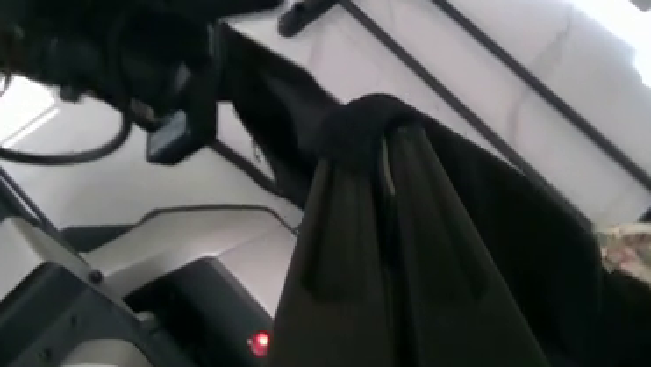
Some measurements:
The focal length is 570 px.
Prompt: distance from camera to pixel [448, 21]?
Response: About 1.116 metres.

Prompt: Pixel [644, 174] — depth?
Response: About 1.015 metres.

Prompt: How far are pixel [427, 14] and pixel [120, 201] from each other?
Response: About 0.683 metres.

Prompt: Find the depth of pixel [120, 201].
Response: About 0.987 metres.

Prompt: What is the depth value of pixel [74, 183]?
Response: About 1.001 metres.

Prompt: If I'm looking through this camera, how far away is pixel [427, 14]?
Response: About 1.123 metres.

